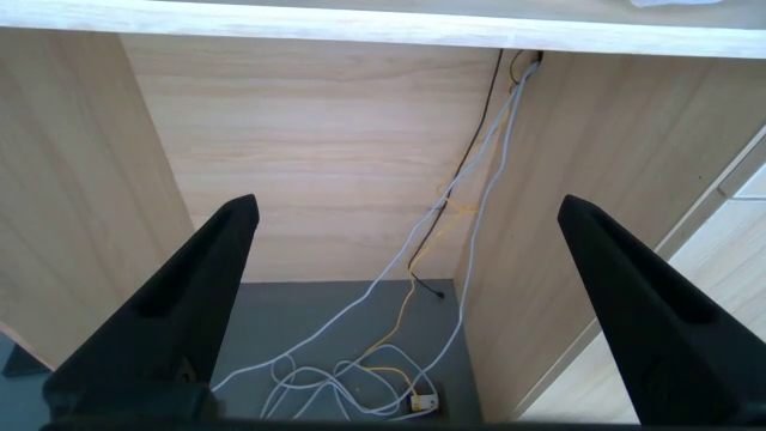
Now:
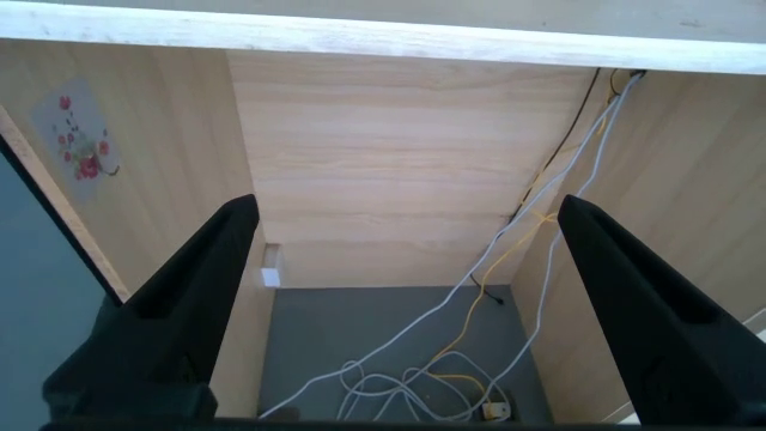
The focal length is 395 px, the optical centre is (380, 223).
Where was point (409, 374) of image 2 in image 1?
[341, 367]
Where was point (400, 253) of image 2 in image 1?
[335, 246]
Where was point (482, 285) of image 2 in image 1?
[423, 279]
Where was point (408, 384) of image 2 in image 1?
[338, 377]
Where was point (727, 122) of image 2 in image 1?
[593, 108]
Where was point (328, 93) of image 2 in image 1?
[233, 86]
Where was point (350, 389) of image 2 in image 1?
[279, 382]
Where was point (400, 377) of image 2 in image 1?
[331, 370]
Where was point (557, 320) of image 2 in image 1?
[483, 311]
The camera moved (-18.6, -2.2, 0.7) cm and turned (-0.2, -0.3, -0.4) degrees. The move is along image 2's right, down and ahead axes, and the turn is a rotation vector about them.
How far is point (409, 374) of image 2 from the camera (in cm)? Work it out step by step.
Same point in image 1: (341, 367)
Lens distortion: small
Without the rotation = (341, 367) rotated by (0.2, 0.3, 0.4) degrees = (342, 365)
Shift in x = 342 − 409 = -67 px
Pixels from centre = 342 − 380 = -38 px
Depth = (focal length × move right − pixels from centre × move ahead) / shift = (395 × (-18.6) − (-38) × 0.7) / (-67) = (-7347 − (-26.6)) / (-67) = -7320.4 / (-67) = 109.3 cm
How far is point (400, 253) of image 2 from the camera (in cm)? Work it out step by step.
Same point in image 1: (335, 246)
Lens distortion: small
Without the rotation = (335, 246) rotated by (0.2, 0.3, 0.4) degrees = (337, 244)
Shift in x = 337 − 400 = -63 px
Pixels from centre = 337 − 380 = -43 px
Depth = (focal length × move right − pixels from centre × move ahead) / shift = (395 × (-18.6) − (-43) × 0.7) / (-63) = (-7347 − (-30.1)) / (-63) = -7316.9 / (-63) = 116.1 cm
